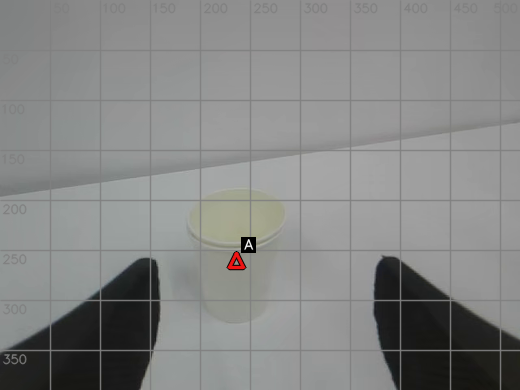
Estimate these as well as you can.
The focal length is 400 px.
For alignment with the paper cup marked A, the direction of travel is left.
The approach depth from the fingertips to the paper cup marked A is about 13.2 centimetres.
